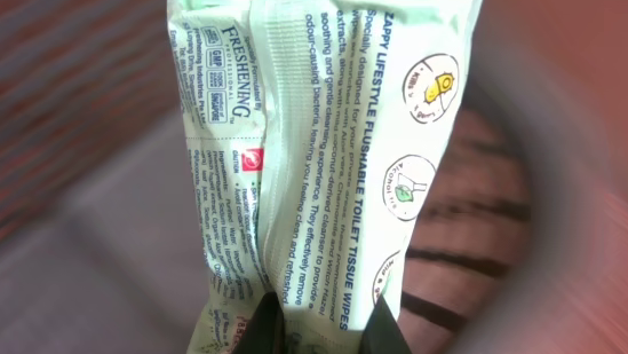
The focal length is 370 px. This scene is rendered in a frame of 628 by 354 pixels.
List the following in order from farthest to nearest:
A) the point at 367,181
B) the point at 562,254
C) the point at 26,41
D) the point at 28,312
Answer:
the point at 562,254 > the point at 26,41 > the point at 28,312 > the point at 367,181

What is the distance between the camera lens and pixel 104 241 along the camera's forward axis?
0.365 m

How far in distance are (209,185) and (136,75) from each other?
383 mm

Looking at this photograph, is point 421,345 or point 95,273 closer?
point 95,273

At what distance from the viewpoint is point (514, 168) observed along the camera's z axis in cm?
48.9

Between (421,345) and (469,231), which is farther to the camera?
(469,231)

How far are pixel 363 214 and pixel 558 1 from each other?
1.801ft

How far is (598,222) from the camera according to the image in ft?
1.622

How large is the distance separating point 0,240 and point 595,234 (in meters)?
0.687

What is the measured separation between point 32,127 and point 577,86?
63.9cm

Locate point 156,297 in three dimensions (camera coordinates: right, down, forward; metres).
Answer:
(-0.156, 0.119, 0.364)

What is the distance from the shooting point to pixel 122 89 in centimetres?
40.3

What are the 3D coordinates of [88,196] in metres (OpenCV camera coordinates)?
(-0.226, 0.020, 0.368)

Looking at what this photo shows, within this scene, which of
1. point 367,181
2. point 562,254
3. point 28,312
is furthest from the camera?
point 562,254

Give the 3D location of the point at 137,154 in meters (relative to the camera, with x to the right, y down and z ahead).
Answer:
(-0.183, -0.024, 0.385)

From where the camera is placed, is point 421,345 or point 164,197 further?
point 421,345

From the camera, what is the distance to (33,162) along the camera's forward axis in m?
0.372

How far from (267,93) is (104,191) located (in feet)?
1.168

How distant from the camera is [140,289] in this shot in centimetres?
36.3

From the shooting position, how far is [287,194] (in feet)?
0.268

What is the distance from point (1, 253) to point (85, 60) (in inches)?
8.45

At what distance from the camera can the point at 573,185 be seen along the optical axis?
499mm

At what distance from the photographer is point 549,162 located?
1.640ft
